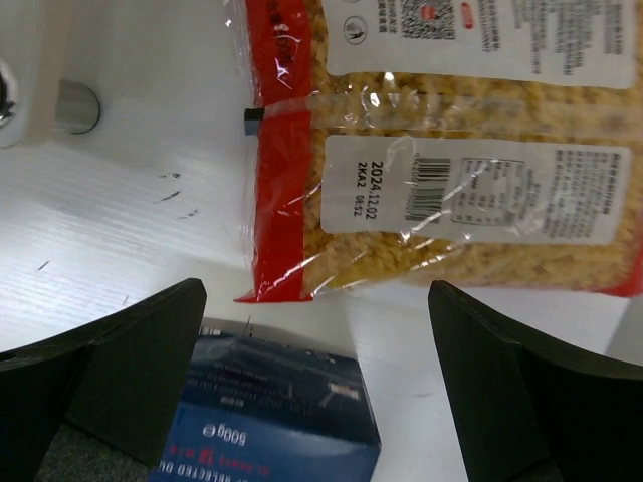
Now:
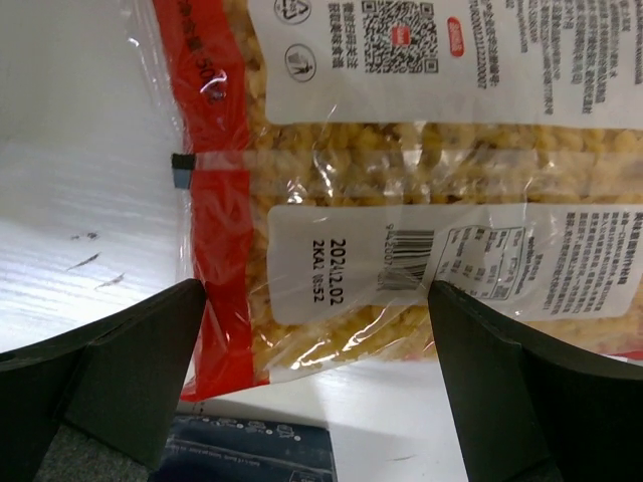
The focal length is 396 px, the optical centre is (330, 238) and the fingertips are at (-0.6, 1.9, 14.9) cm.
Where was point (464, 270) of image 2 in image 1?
[479, 200]
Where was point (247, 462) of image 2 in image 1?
[293, 366]
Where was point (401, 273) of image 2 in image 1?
[425, 195]
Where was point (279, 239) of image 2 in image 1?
[333, 159]
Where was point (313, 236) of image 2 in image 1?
[359, 158]
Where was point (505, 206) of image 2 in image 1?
[507, 142]
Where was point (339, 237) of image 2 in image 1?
[378, 160]
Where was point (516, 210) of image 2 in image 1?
[516, 146]
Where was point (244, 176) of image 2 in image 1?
[306, 116]
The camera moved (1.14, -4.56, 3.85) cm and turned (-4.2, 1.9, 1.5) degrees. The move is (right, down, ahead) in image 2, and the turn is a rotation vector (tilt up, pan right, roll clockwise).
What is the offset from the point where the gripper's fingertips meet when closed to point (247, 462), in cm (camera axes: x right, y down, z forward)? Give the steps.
Match in image 1: (293, 366)
Lens distortion: small
Corrected for the turn = (293, 366) rotated by (4.2, -1.9, -1.5) degrees = (284, 336)
Parallax in y = 336 − 462 = -126 px
Pixels from centre = 336 − 238 = 98 px
Depth = (focal length × move down − pixels from centre × move ahead) / parallax = (396 × (-4.56) − 98 × 3.85) / (-126) = (-1805.76 − 377.3) / (-126) = -2183.06 / (-126) = 17.3 cm
Right of the camera ≈ -3.7 cm
Down from the camera ≈ 9.9 cm
Offset = (right, down, depth) − fingertips = (-3.7, 9.9, 17.3) − (-0.6, 1.9, 14.9) = (-3.1, 8.0, 2.4) cm
Between the fingers? no
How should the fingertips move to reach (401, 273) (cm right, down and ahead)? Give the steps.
Match in image 1: (425, 195)
Lens distortion: small
Corrected for the turn = (425, 195) rotated by (4.2, -1.9, -1.5) degrees = (411, 163)
Parallax in y = 163 − 273 = -110 px
Pixels from centre = 163 − 238 = -75 px
Depth = (focal length × move down − pixels from centre × move ahead) / parallax = (396 × (-4.56) − (-75) × 3.85) / (-110) = (-1805.76 − (-288.75)) / (-110) = -1517.01 / (-110) = 13.8 cm
Right of the camera = (x − centre x) × depth / focal length = (401 − 330) × 13.8 / 396 = 2.5 cm
Down from the camera = (y − centre y) × depth / focal length = (273 − 238) × 13.8 / 396 = 1.2 cm
Offset = (right, down, depth) − fingertips = (2.5, 1.2, 13.8) − (-0.6, 1.9, 14.9) = (3.1, -0.7, -1.1) cm
Between the fingers? maybe
